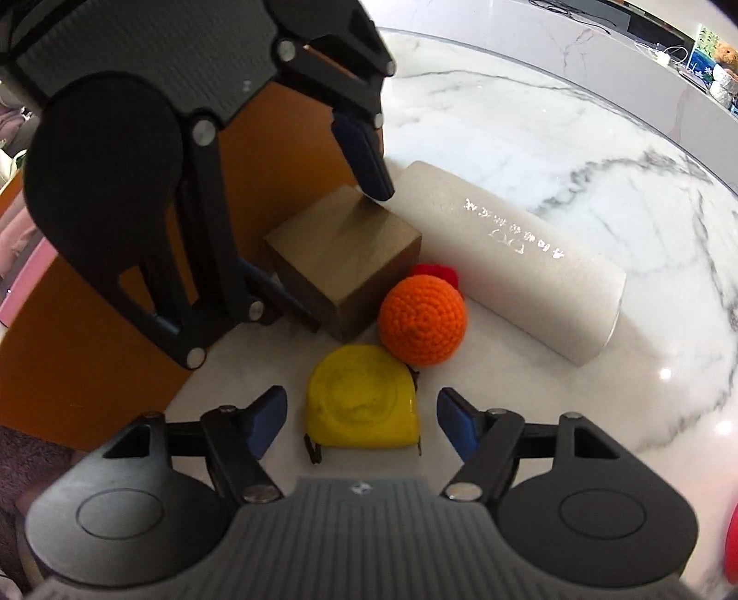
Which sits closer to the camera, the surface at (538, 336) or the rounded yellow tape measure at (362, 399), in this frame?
The rounded yellow tape measure at (362, 399).
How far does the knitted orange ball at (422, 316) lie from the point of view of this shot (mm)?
129 mm.
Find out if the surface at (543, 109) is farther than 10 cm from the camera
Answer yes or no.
Yes.
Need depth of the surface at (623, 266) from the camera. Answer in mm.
177 mm.
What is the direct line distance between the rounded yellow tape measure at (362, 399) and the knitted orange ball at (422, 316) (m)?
0.039 m.
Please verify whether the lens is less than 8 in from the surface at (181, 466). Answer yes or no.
Yes.
